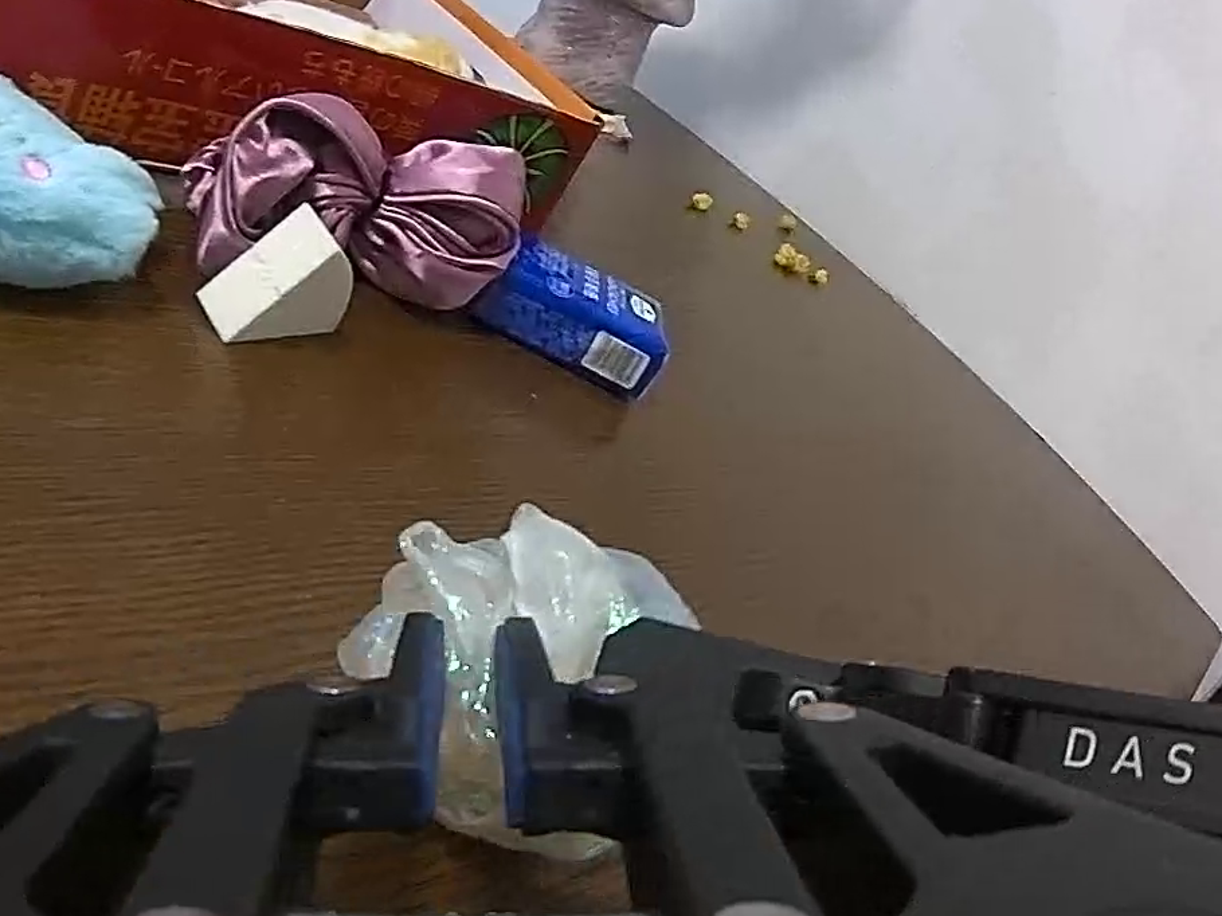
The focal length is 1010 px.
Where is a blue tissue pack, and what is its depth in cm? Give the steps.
Pixel: (563, 306)
Edge pixels: (502, 277), (664, 361)
Size in the image = √((664 - 502)² + (361 - 277)²) = 182 px
True size ≈ 6.9 cm
Distance from the camera = focal length · true size / size in the image = 1010 · 6.9 / 182 = 38.3 cm
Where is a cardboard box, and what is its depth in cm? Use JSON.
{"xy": [153, 70], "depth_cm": 31.4}
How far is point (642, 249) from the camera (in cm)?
55.4
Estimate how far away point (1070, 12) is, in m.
0.683
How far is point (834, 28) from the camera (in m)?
0.864
